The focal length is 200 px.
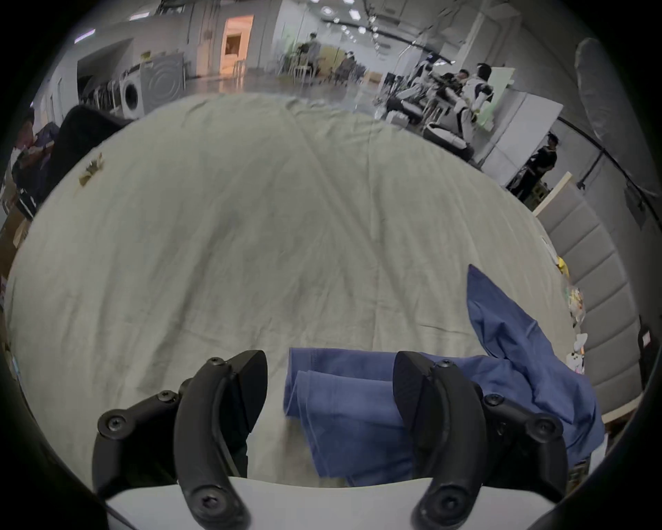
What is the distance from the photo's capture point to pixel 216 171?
236 millimetres

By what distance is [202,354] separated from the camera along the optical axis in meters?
0.12

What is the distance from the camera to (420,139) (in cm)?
59.3

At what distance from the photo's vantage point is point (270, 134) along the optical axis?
328 millimetres

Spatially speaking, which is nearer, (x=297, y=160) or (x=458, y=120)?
(x=297, y=160)

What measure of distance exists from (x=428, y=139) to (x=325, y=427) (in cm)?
295.6

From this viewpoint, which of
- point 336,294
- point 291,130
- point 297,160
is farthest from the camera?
point 291,130

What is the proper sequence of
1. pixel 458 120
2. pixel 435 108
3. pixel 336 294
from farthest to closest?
pixel 435 108, pixel 458 120, pixel 336 294

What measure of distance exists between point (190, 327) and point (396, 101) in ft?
13.14

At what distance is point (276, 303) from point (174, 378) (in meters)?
0.11

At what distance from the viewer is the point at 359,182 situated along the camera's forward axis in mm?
291

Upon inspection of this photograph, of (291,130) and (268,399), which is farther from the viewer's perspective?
(291,130)

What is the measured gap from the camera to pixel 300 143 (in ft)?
1.07

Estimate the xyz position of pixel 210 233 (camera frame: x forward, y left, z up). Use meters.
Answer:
(0.181, 0.128, 0.035)

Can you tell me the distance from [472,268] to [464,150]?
2.67 metres

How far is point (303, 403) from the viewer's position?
0.12m

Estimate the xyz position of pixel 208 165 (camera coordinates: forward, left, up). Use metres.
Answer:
(0.242, 0.191, 0.157)

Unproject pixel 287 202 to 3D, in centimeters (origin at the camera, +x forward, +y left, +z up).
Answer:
(22.9, 5.4, 7.8)

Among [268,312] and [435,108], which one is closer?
[268,312]

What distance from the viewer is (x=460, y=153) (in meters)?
1.91

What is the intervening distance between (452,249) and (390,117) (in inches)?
121.73

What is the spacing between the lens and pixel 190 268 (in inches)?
6.13

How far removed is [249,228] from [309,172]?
0.14 meters
